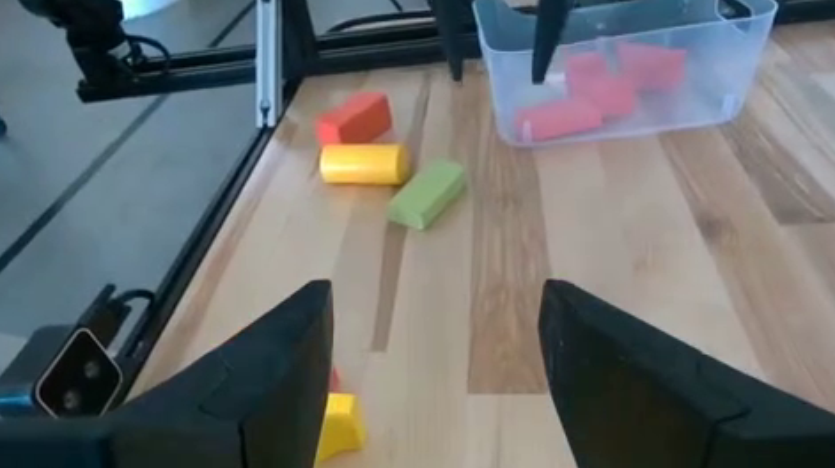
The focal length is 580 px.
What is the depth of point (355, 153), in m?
0.426
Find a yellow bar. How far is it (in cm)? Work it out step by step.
Position in the image: (373, 163)
Opposite edges: (319, 164), (408, 164)
Size in pixels = 408 − 319 = 89 px
Actual size ≈ 6.7 cm
Distance = focal length × actual size ÷ size in pixels = 580 × 6.7 ÷ 89 = 43.7 cm
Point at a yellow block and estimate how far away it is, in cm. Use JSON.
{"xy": [343, 433], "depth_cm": 25.6}
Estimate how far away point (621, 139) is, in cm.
42.8
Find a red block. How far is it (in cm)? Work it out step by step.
Position in the image: (653, 64)
Opposite edges: (621, 67), (685, 67)
Size in pixels = 685 − 621 = 64 px
Actual size ≈ 4.4 cm
Distance = focal length × actual size ÷ size in pixels = 580 × 4.4 ÷ 64 = 39.9 cm
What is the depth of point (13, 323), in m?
1.683
